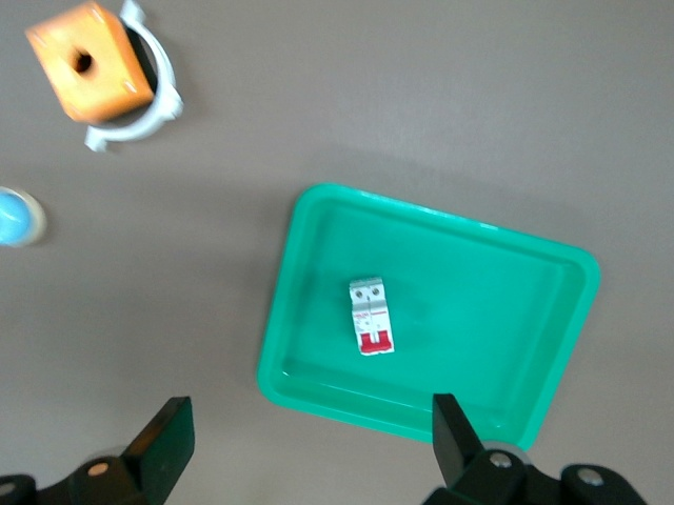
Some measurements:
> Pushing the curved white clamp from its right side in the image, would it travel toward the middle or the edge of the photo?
the edge
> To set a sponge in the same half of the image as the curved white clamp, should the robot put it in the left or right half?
left
